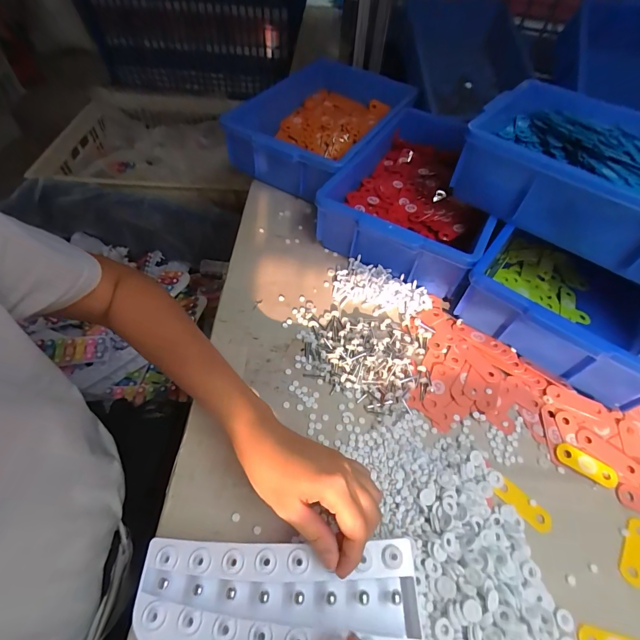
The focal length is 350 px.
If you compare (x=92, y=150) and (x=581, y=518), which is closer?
(x=581, y=518)

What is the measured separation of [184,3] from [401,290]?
1.233m

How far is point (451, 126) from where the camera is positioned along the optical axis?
2.090 feet

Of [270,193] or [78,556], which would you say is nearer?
[78,556]

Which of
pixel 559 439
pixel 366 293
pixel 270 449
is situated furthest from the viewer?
pixel 366 293

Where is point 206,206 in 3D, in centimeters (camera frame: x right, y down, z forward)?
(-33.1, -33.1, 101.9)

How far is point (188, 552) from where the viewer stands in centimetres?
29.6

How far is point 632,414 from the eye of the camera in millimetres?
432

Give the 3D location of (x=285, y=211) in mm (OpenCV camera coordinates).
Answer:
(-59, -186, 605)

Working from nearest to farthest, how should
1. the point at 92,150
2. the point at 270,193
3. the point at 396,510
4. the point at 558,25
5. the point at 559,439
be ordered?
the point at 396,510, the point at 559,439, the point at 270,193, the point at 558,25, the point at 92,150

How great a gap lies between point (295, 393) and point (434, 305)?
24.7cm

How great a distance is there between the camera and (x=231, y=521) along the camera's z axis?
339mm

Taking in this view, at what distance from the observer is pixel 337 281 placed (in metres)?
0.523

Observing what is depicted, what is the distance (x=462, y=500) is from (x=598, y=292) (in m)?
0.416

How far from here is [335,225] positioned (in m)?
0.505

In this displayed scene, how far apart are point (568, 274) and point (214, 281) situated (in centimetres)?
91.2

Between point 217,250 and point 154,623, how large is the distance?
95.1 centimetres

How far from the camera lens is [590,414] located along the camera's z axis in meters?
0.419

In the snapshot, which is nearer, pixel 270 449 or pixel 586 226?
pixel 270 449

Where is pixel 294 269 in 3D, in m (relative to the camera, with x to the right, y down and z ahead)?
(-0.039, -0.078, 0.537)

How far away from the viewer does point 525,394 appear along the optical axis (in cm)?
43.6

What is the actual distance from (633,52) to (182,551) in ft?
3.569

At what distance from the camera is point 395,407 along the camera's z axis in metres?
0.413
